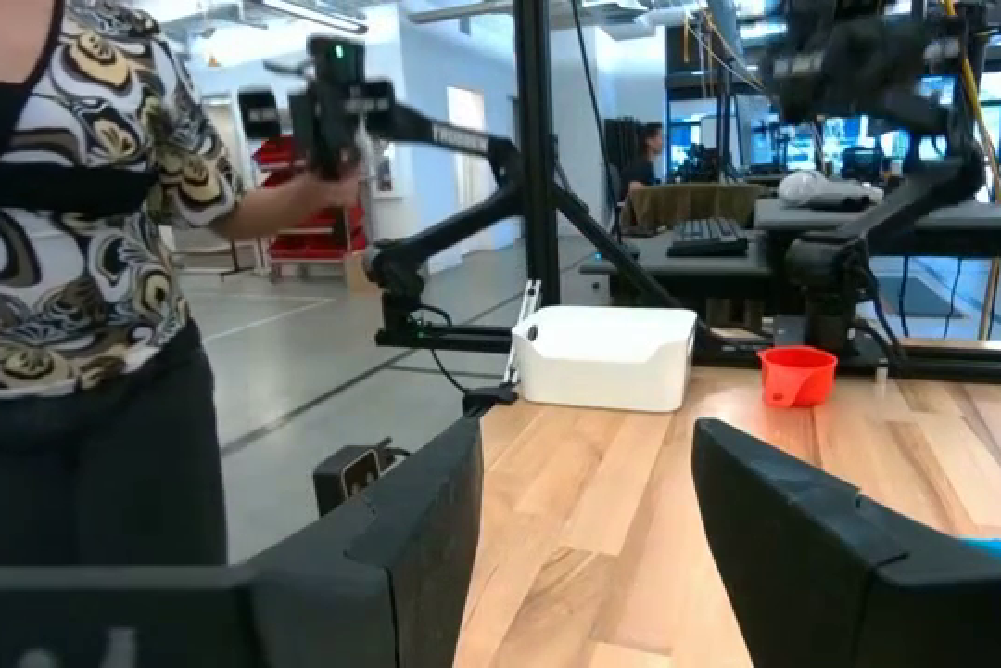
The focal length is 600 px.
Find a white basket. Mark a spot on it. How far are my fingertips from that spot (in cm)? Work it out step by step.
Where the fingertips would meet: pixel (596, 441), depth ≈ 10.9 cm
White basket: pixel (607, 364), depth ≈ 63.0 cm
Forward = object depth − fingertip depth = 63.0 − 10.9 = 52.1 cm
Right of the fingertips ≈ 6.2 cm
Down from the fingertips ≈ 0.9 cm
Distance = √(forward² + right² + down²) = √(52.1² + 6.2² + 0.9²) = 52.5 cm
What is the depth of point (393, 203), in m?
5.707
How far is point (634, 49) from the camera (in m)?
4.727
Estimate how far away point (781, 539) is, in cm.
7.7
